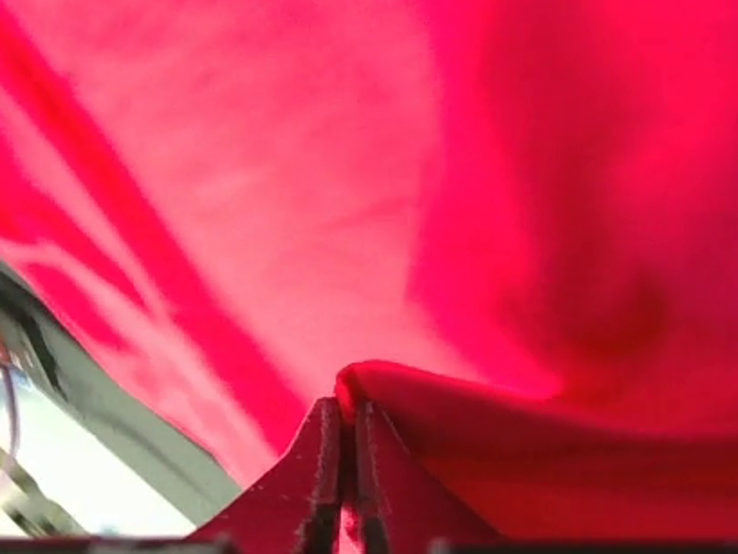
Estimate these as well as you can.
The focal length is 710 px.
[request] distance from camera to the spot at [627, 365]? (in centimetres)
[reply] About 13.4 centimetres
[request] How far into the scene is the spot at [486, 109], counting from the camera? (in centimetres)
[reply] About 12.2 centimetres
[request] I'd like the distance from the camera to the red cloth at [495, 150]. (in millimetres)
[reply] About 125 millimetres
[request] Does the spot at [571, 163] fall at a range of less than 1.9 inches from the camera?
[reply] No
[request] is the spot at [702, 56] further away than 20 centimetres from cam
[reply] No
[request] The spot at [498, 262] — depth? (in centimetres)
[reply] About 13.9 centimetres
